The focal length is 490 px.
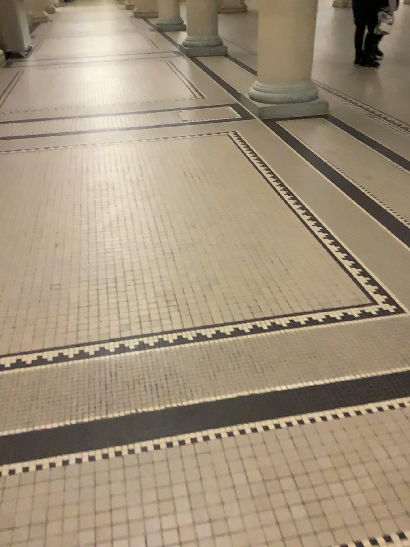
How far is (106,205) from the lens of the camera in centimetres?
318

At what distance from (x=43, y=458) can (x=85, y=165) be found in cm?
276

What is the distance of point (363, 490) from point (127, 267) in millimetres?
1526

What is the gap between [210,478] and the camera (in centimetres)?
145

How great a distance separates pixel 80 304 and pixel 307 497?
1294 mm

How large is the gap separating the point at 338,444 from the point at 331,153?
2876 mm

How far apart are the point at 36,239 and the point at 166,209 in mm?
806

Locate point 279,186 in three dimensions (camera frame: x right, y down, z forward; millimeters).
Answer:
(515, -595, 3367)

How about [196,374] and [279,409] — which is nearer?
[279,409]

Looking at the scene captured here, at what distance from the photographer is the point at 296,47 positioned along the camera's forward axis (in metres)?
4.65

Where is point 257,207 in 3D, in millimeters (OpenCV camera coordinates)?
(325, -414, 3081)

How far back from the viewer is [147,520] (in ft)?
4.44

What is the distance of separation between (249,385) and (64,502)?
722 mm

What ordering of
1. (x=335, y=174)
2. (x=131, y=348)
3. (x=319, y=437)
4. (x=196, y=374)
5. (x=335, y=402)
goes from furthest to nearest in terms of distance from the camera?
(x=335, y=174) → (x=131, y=348) → (x=196, y=374) → (x=335, y=402) → (x=319, y=437)

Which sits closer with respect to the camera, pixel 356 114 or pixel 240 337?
pixel 240 337

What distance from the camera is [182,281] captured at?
2.38 metres

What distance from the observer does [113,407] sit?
67.1 inches

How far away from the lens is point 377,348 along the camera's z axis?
6.31 feet

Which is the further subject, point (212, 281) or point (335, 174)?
point (335, 174)

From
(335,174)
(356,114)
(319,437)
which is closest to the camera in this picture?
(319,437)

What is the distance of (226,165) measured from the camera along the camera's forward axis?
147 inches

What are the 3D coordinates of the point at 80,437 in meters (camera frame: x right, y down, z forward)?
(-0.40, 0.53, 1.59)

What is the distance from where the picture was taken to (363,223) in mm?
2862
